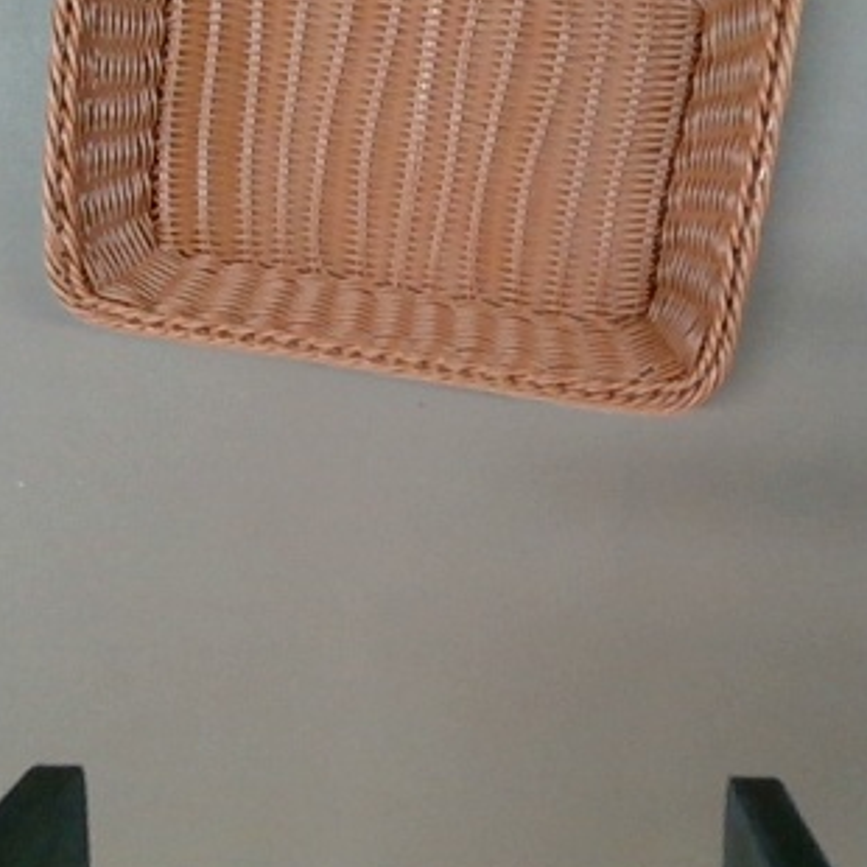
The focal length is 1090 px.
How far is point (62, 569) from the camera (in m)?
0.632
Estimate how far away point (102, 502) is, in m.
0.622
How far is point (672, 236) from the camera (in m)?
0.571
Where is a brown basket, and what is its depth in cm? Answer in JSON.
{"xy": [415, 104], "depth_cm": 56.6}
